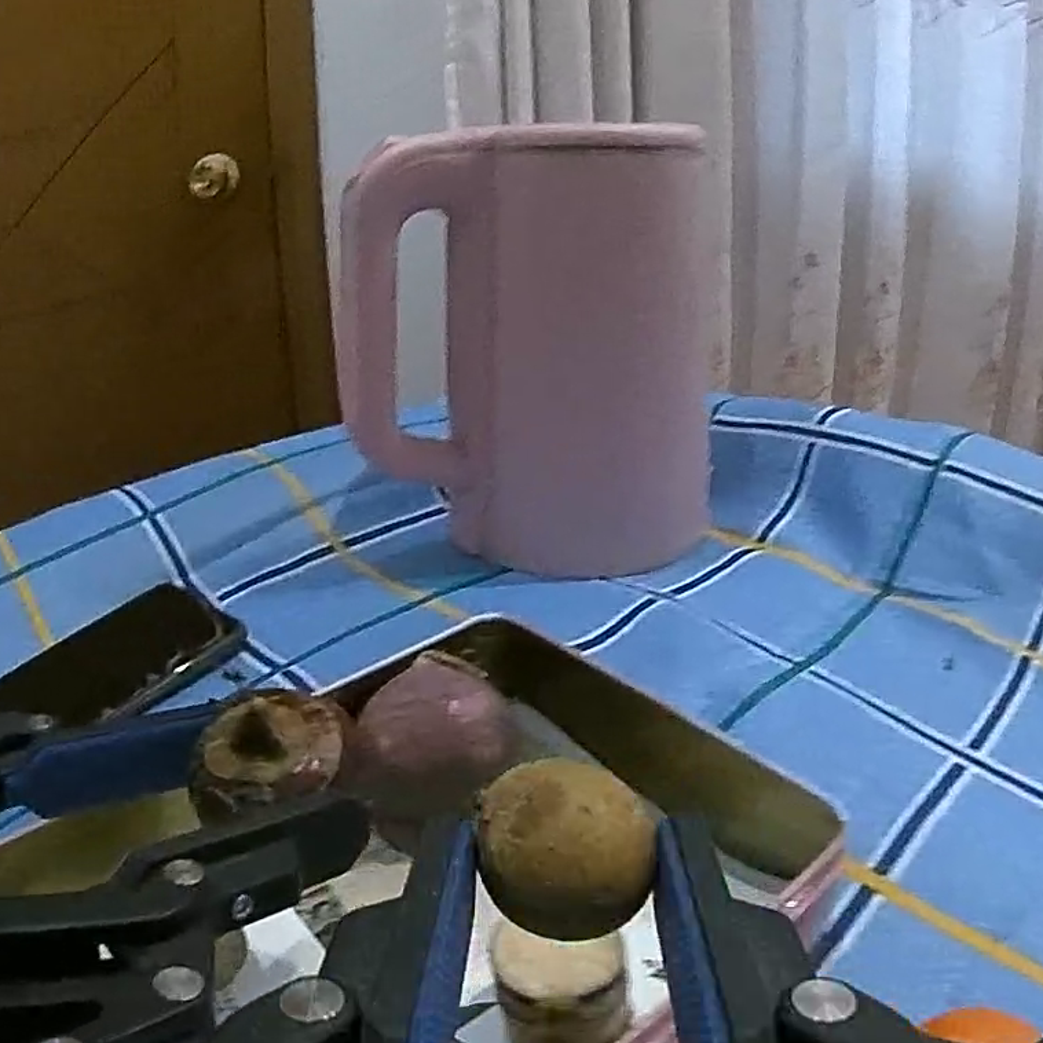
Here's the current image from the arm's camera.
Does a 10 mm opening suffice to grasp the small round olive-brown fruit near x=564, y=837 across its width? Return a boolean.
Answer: false
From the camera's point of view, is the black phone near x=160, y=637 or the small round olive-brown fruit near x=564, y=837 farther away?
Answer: black phone
